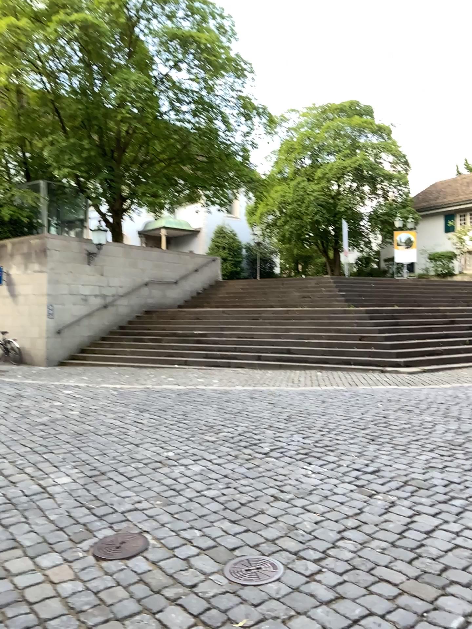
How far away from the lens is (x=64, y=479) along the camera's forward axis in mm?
4012

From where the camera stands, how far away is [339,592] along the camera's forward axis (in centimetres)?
240

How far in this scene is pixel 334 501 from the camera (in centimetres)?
348

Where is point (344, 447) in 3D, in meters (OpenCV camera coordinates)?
(0.96, 1.21, 4.72)

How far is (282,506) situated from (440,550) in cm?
102

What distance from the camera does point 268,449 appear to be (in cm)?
474

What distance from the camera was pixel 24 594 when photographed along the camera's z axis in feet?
8.07

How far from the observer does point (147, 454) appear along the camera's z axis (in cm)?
462

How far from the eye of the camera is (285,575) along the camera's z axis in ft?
8.41

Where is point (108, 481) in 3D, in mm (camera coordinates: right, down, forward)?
(-969, 1272, 3949)

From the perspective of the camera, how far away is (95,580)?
101 inches

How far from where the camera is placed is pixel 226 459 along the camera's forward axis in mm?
4480

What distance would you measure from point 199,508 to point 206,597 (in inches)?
40.3

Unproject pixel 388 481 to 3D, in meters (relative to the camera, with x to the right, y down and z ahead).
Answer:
(1.10, 1.23, 3.81)
